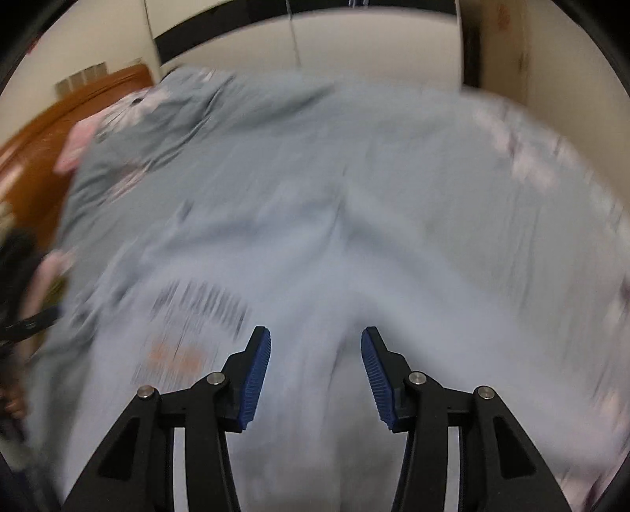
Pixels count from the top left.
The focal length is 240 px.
nearer the camera, the spot at 241,282 or the spot at 368,355: The spot at 368,355
the spot at 508,371 observed depth: 14 centimeters
the spot at 142,135 distance from lens: 50 centimeters
sensor-to-spot at 389,335 distance: 19 centimeters
estimated depth of the spot at 166,183: 47 centimeters
distance from the spot at 508,371 to the spot at 389,335: 12 centimeters
the spot at 343,128 distance from viewpoint: 42 centimeters
